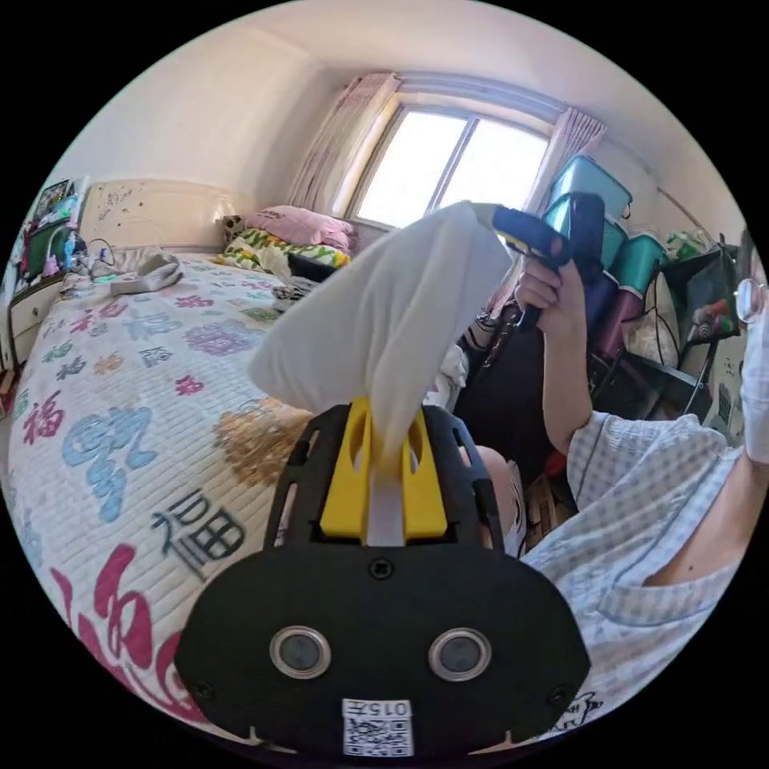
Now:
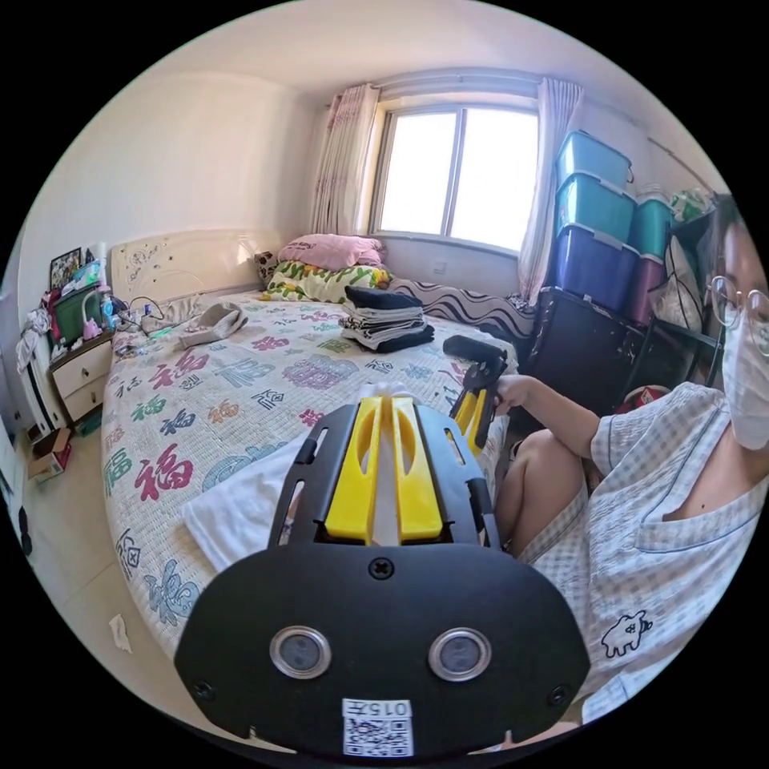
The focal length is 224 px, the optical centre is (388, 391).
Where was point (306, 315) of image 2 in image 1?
[248, 282]
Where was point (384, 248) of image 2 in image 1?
[355, 234]
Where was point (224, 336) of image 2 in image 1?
[154, 288]
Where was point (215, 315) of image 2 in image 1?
[154, 265]
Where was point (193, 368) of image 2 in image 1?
[108, 316]
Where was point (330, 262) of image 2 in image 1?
[294, 236]
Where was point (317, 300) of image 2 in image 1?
[270, 272]
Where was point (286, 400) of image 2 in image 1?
[171, 360]
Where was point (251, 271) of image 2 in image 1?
[216, 232]
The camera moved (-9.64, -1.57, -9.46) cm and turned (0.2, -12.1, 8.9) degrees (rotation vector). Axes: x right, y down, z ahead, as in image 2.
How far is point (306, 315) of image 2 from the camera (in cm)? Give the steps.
Match in image 1: (248, 282)
Lens distortion: too large to triangulate
Depth by eye ≈ 104.2 cm
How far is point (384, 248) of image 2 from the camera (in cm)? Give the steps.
Match in image 1: (355, 234)
Lens distortion: too large to triangulate
Depth by eye ≈ 172.0 cm
